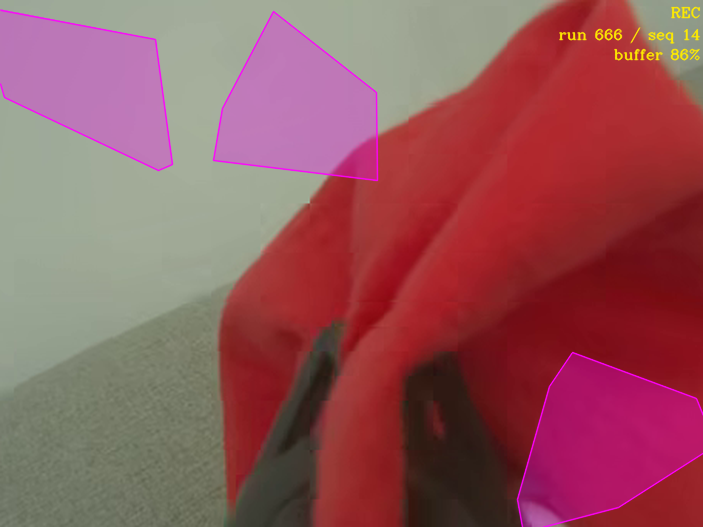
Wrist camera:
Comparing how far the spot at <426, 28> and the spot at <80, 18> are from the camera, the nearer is the spot at <80, 18>.
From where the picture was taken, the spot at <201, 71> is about 39.1 cm away.
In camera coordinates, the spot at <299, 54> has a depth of 40.8 cm.
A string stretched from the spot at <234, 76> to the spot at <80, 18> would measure 7.7 cm.
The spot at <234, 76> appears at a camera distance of 40.0 cm.
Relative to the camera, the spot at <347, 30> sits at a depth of 41.3 cm.
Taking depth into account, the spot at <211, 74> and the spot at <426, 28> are 12.4 cm apart.
